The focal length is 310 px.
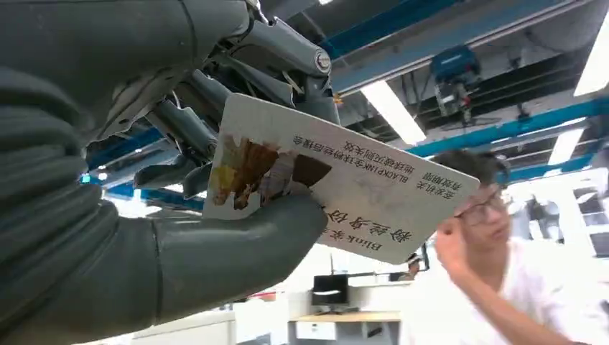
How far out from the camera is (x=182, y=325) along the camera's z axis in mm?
495

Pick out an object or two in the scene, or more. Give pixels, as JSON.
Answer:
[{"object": "card", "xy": [359, 187]}]
